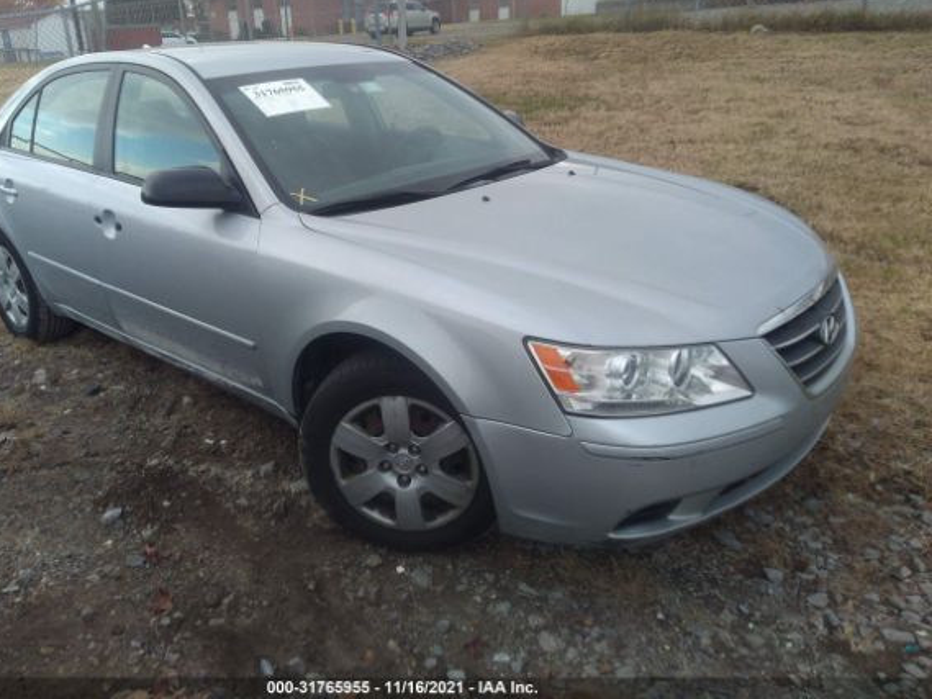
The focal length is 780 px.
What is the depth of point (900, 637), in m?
2.164
